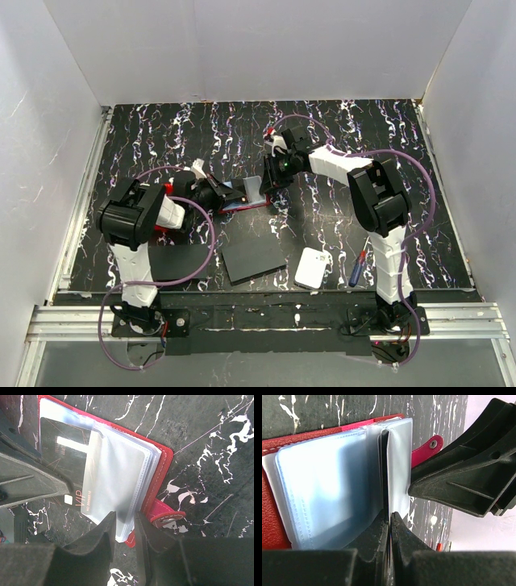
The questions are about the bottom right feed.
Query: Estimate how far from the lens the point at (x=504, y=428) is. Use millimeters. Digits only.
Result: 191
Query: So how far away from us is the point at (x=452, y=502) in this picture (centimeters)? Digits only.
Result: 20.4
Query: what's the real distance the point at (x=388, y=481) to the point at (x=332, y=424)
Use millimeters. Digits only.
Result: 53
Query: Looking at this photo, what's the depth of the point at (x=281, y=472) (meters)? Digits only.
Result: 0.076
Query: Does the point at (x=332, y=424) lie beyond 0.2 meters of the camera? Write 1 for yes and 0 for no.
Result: 0
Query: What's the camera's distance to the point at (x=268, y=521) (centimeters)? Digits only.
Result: 8.0
